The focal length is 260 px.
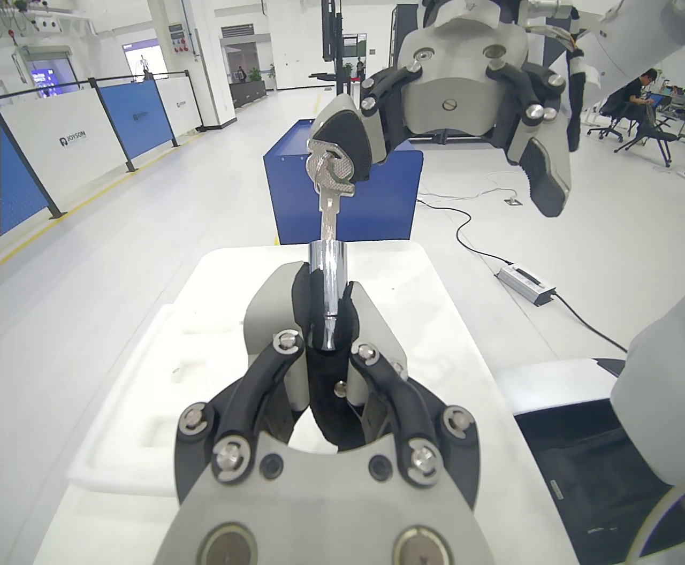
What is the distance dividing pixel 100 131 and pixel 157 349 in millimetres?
4289

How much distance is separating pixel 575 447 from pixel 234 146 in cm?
512.7

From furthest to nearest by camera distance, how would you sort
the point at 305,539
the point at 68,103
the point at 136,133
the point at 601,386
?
the point at 136,133 > the point at 68,103 > the point at 601,386 > the point at 305,539

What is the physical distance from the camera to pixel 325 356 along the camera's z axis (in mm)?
111

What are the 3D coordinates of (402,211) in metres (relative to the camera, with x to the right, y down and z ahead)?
(0.211, -0.214, 0.718)

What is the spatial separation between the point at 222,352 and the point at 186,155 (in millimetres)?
4835

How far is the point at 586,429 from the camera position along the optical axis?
0.566 metres

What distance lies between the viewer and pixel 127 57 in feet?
13.832

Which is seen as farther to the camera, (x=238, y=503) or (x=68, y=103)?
(x=68, y=103)

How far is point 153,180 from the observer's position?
3195 millimetres

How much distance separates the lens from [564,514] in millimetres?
473

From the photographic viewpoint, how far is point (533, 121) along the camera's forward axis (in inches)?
4.65

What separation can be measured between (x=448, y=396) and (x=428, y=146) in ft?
13.922

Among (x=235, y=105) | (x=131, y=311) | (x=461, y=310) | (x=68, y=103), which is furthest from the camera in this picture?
(x=235, y=105)

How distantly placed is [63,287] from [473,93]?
7.766ft

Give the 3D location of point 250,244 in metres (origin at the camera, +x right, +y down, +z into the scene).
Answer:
(-0.565, -0.310, 1.853)

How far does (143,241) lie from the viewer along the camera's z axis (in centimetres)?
200.4

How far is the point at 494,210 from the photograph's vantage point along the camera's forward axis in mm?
2121

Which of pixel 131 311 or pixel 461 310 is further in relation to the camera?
pixel 131 311

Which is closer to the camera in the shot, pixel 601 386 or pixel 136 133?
pixel 601 386

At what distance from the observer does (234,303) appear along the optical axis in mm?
549

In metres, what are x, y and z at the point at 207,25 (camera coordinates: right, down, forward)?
(-2.200, -4.782, 4.303)

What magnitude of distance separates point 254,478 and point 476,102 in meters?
0.199
